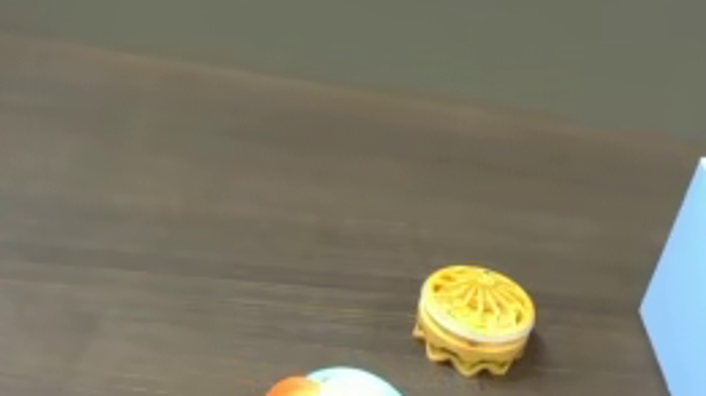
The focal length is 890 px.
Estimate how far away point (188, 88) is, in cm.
57.4
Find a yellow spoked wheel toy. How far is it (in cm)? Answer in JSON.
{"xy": [476, 307], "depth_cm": 38.5}
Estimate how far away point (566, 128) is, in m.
0.633
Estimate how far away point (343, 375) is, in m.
0.294
